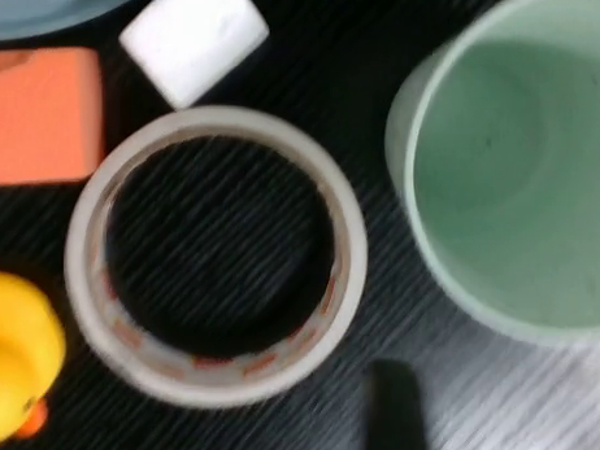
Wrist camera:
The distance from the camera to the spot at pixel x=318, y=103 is 25.9 cm.
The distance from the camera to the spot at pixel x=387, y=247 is 26.7 cm.
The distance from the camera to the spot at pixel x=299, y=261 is 26.4 cm.
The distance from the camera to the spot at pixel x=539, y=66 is 24.9 cm.
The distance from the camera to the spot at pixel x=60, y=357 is 25.1 cm.
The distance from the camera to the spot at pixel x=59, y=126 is 22.4 cm.
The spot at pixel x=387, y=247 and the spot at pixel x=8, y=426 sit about 13.1 cm from each other.
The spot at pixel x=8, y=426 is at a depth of 22.7 cm.
